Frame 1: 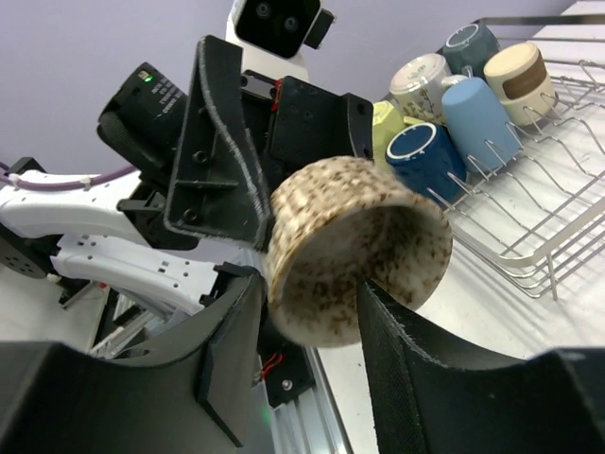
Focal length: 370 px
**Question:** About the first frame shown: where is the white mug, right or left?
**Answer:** right

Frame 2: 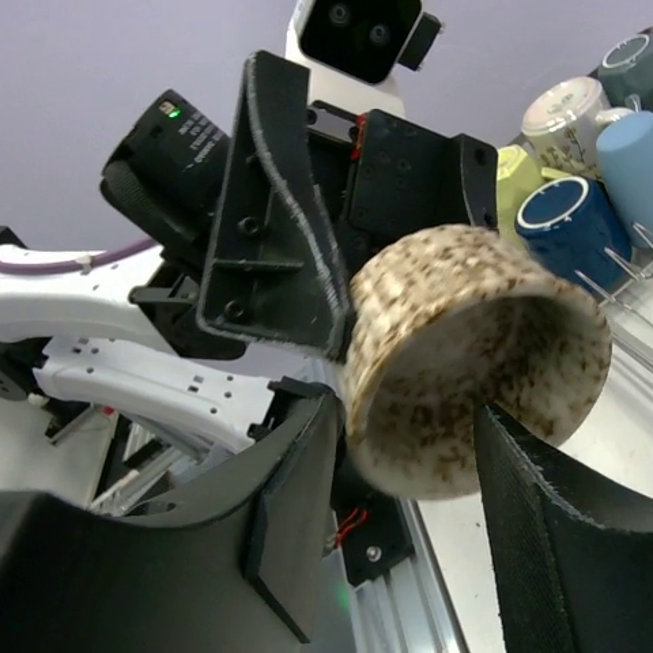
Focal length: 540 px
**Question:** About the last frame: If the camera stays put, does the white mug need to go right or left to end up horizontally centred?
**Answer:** left

